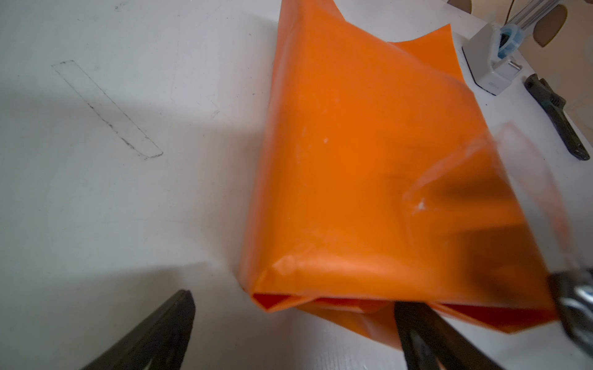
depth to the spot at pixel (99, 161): 12.1 centimetres
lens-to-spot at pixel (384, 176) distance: 9.4 centimetres
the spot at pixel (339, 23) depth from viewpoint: 14.2 centimetres
